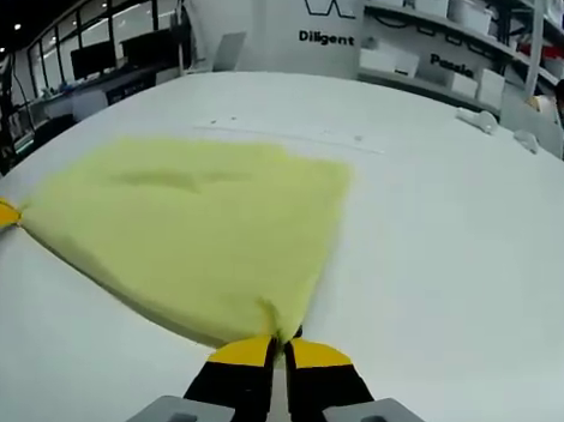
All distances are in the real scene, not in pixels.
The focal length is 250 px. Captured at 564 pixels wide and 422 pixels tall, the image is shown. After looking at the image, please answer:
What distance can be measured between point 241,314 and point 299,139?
264 millimetres

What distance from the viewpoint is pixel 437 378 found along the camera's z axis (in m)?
0.10

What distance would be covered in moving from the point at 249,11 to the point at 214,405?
2537 mm

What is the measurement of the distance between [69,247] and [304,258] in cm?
18.3

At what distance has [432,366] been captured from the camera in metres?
0.11

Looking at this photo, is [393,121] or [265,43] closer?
[393,121]

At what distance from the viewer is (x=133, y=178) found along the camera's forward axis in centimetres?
23.6

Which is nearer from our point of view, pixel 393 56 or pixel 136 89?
pixel 393 56

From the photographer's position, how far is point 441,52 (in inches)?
67.36

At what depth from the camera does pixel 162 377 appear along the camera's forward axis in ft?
0.34

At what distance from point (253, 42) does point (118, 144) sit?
2.44m

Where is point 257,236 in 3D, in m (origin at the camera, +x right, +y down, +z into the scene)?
(-0.017, 0.017, 0.170)

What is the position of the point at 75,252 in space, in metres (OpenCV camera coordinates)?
(-0.159, 0.030, 0.146)

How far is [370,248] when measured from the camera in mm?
182

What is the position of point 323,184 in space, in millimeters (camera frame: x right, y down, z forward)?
(39, -26, 237)

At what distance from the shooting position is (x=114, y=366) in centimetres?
10.1

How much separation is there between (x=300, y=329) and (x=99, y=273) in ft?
0.46

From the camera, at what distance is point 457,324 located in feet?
0.42

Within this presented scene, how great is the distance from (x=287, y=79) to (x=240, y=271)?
74.5 centimetres

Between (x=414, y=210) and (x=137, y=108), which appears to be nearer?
(x=414, y=210)

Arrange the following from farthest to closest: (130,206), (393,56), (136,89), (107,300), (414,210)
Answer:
1. (136,89)
2. (393,56)
3. (414,210)
4. (130,206)
5. (107,300)

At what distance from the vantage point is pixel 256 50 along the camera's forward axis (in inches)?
86.76

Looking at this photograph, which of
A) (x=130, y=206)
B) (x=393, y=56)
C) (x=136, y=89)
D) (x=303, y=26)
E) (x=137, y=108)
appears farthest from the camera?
(x=303, y=26)
